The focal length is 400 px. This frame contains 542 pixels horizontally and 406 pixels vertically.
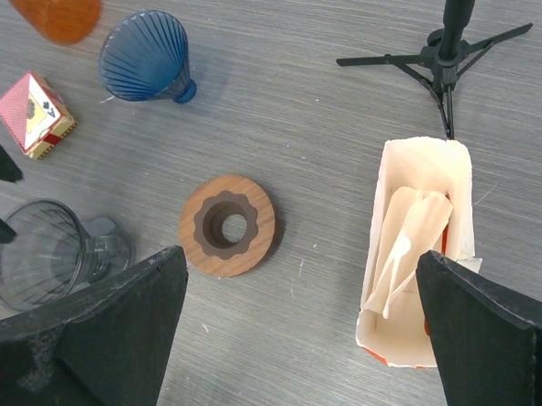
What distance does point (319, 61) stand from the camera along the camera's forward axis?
1.398 ft

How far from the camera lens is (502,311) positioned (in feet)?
0.269

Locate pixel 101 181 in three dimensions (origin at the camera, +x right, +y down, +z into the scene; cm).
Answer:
(-19.3, -2.4, 47.5)

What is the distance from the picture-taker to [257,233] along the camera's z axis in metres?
0.378

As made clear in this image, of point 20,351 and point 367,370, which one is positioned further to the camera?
point 367,370

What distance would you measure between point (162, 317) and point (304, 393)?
278 mm

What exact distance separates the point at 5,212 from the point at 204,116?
27.4 cm

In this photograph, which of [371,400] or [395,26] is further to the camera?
[395,26]

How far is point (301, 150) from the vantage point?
41.1cm

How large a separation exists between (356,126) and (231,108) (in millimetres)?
140

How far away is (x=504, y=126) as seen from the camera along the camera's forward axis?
356 millimetres

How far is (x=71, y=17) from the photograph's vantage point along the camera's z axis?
0.506 metres

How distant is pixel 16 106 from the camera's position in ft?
1.670

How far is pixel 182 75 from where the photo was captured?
1.280 ft

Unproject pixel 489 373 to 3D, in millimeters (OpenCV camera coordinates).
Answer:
(51, 40, 87)

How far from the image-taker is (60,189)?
1.604 feet

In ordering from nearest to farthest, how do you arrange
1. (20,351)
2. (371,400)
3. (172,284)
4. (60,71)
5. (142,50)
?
1. (20,351)
2. (172,284)
3. (371,400)
4. (142,50)
5. (60,71)

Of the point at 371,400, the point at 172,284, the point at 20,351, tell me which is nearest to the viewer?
the point at 20,351

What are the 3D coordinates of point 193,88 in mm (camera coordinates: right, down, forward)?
(-86, -129, 458)

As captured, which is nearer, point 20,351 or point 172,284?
point 20,351

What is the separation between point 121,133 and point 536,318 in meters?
0.476

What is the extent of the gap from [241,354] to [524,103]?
0.362 m

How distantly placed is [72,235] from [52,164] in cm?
14.5
